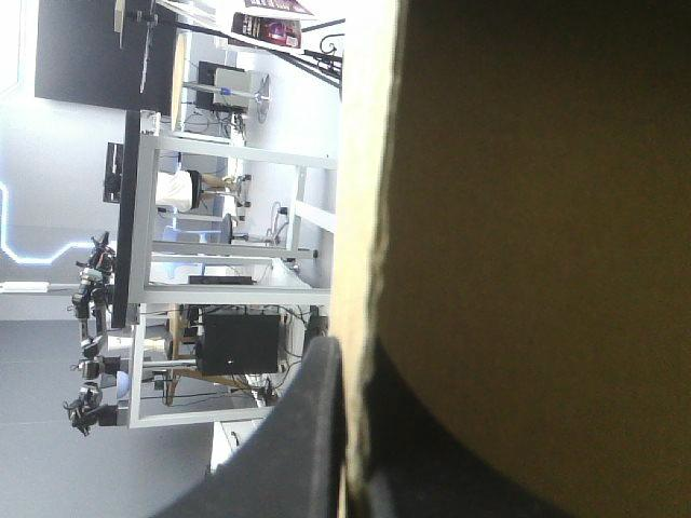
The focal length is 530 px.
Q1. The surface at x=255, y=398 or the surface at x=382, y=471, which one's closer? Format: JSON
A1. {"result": "surface at x=382, y=471"}

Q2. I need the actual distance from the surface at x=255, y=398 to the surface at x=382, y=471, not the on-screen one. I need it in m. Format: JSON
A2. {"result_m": 4.06}

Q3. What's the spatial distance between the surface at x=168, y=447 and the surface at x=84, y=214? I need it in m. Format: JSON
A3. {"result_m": 2.29}

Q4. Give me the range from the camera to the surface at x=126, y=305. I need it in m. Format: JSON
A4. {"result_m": 2.14}

